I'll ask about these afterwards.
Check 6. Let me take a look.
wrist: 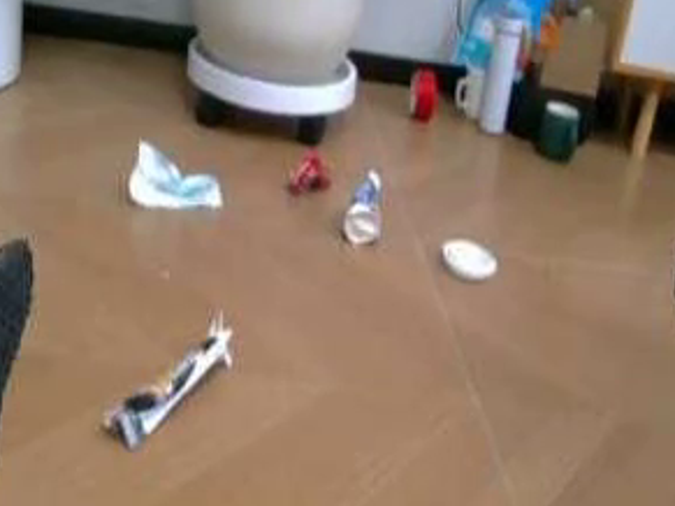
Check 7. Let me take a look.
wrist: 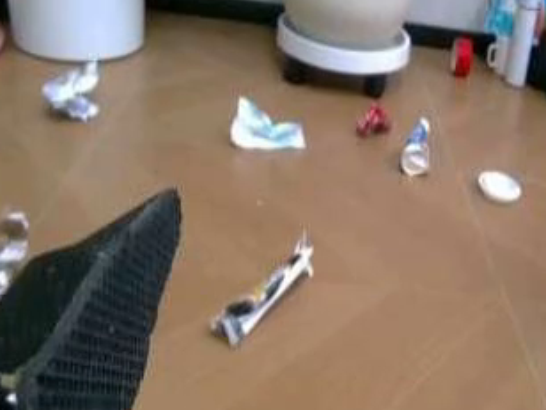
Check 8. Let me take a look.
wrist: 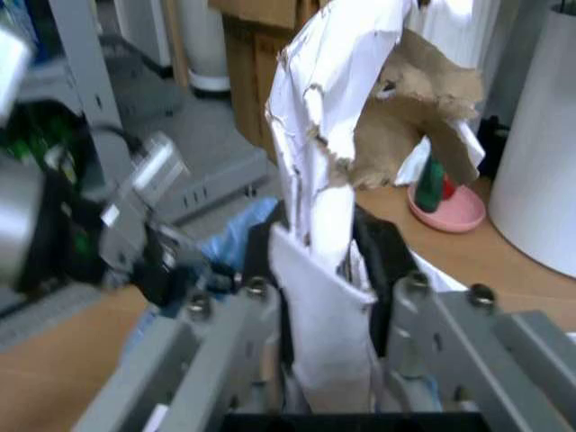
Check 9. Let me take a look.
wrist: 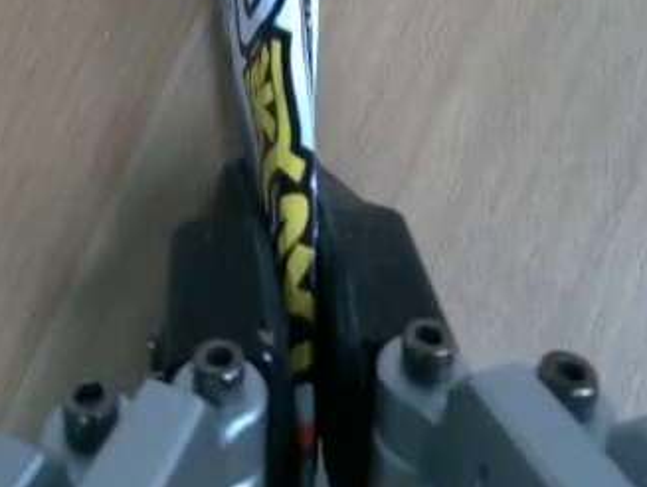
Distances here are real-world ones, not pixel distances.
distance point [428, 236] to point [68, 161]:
8 centimetres
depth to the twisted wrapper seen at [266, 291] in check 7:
87 centimetres
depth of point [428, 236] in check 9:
14 centimetres
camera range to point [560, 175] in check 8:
64 centimetres
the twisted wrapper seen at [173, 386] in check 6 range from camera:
88 centimetres
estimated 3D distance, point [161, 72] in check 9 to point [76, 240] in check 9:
3 centimetres
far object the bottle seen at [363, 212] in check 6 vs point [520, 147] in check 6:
point [520, 147] in check 6
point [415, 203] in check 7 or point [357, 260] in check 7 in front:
point [357, 260] in check 7
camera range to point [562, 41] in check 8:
61 centimetres
